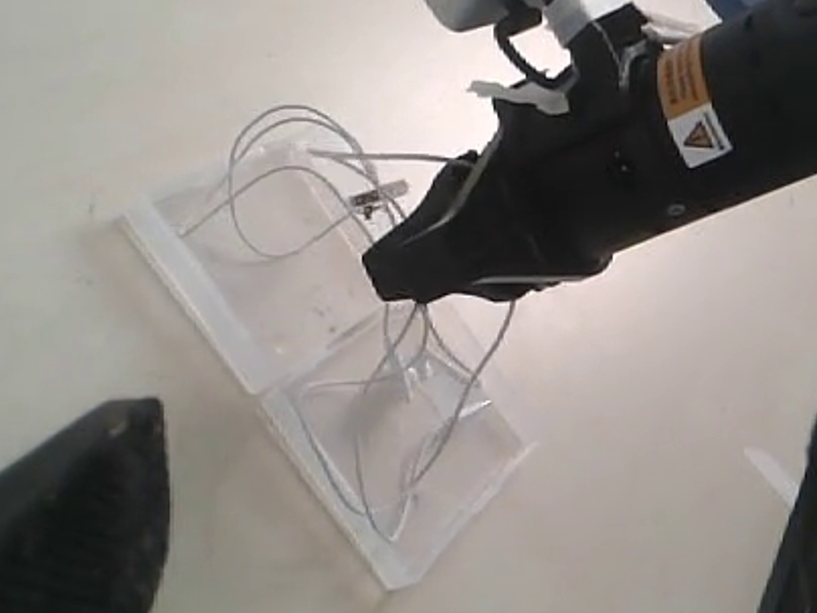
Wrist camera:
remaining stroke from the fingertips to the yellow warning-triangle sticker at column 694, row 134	0.19 m
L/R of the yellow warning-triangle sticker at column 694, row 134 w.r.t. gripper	right
